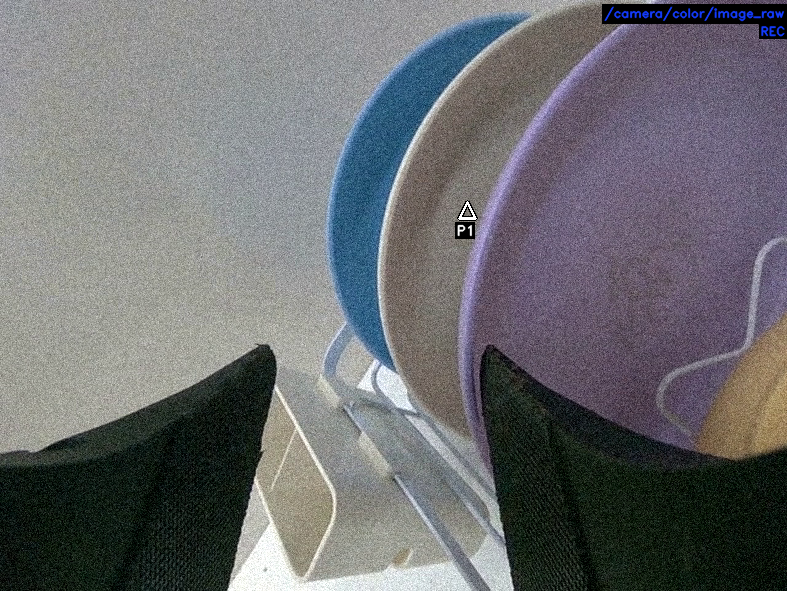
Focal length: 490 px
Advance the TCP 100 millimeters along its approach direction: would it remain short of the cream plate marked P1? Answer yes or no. no
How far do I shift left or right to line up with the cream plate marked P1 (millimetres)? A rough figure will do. 35 millimeters to the right
